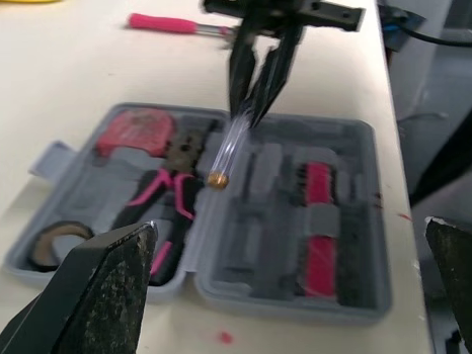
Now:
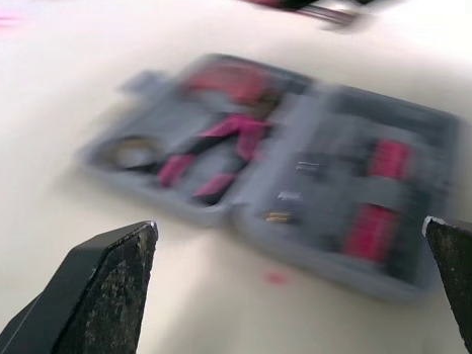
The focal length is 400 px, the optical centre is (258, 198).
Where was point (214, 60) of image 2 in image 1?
[123, 111]
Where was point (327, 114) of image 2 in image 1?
[253, 148]
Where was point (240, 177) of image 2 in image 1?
[188, 240]
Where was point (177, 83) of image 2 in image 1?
[92, 148]
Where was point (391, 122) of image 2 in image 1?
[311, 142]
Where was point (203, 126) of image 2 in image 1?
[134, 192]
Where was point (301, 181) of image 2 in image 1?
[246, 228]
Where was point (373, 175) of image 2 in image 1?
[311, 203]
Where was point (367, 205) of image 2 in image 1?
[312, 238]
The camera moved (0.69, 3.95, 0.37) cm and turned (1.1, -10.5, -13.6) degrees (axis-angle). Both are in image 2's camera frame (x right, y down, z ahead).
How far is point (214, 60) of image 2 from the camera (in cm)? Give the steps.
Same point in image 1: (123, 111)
Lens distortion: small
With the camera's turn undone = (123, 111) rotated by (-1.1, 10.5, 13.6) degrees = (222, 103)
Parallax in y = 103 - 60 = 43 px
Pixels from centre = 103 - 198 = -95 px
Depth = (focal length * move down - pixels from centre * move ahead) / parallax = (400 * 3.95 - (-95) * 0.37) / 43 = (1580 - (-35.15)) / 43 = 1615.15 / 43 = 37.6 cm
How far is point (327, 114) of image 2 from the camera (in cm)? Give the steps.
Same point in image 1: (253, 148)
Lens distortion: small
With the camera's turn undone = (253, 148) rotated by (-1.1, 10.5, 13.6) degrees = (337, 164)
Parallax in y = 164 - 114 = 50 px
Pixels from centre = 164 - 198 = -34 px
Depth = (focal length * move down - pixels from centre * move ahead) / parallax = (400 * 3.95 - (-34) * 0.37) / 50 = (1580 - (-12.58)) / 50 = 1592.58 / 50 = 31.9 cm
